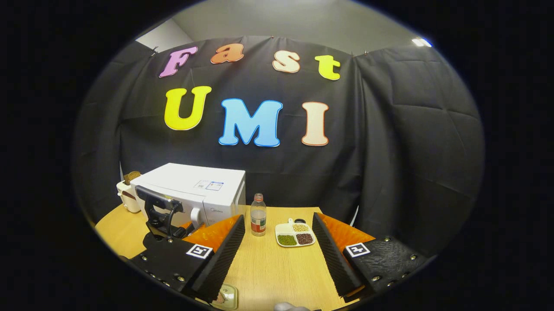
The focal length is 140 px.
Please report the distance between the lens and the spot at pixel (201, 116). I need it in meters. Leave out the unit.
0.685
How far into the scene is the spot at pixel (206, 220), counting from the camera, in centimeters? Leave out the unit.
31.7
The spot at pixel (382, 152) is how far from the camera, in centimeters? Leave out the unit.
62.1
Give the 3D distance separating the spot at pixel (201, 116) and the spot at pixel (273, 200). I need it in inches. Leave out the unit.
28.3
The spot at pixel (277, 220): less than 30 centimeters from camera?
No
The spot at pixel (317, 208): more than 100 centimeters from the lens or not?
No
